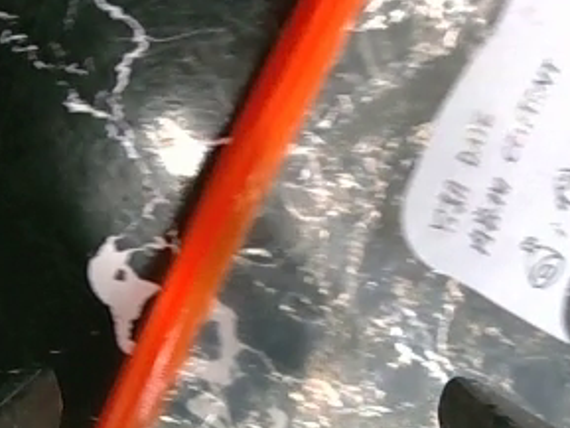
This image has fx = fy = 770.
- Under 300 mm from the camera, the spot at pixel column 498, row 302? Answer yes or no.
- Yes.
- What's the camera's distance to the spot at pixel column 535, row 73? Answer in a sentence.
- Along the camera's viewing axis, the spot at pixel column 535, row 73 is 192 mm out.
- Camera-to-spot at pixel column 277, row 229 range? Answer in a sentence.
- In this image, the depth of the spot at pixel column 277, row 229 is roughly 178 mm.
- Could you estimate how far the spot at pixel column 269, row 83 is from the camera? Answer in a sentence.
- The spot at pixel column 269, row 83 has a depth from the camera of 170 mm.
